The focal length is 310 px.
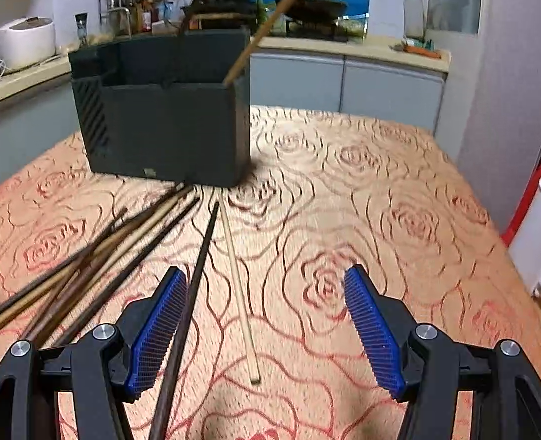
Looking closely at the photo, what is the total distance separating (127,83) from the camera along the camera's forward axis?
310 mm

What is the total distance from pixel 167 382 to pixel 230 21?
53.10 inches

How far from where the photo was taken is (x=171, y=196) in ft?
1.03

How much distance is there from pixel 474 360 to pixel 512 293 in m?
0.21

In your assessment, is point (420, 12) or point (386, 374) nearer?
point (386, 374)

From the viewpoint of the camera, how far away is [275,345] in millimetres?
184

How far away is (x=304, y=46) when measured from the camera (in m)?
0.97

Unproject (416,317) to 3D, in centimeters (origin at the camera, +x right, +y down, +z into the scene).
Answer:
(10.6, 7.3, 19.9)

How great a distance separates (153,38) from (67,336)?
0.30 metres

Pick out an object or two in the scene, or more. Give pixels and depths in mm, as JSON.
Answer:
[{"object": "dark organizer box", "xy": [164, 119], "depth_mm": 291}, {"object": "counter", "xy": [393, 188], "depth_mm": 342}]

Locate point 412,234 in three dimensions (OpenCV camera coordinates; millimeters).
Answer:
(137, 15, 275)

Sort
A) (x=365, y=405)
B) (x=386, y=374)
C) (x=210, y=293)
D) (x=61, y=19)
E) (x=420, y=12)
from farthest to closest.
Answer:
(x=420, y=12) > (x=61, y=19) > (x=210, y=293) > (x=365, y=405) > (x=386, y=374)

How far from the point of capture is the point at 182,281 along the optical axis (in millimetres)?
114

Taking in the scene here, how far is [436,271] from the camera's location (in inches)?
9.23

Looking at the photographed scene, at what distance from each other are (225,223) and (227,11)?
118.3 centimetres

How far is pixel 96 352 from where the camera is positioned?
2.57 inches

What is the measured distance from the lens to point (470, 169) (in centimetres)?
80.2

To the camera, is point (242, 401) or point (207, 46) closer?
point (242, 401)
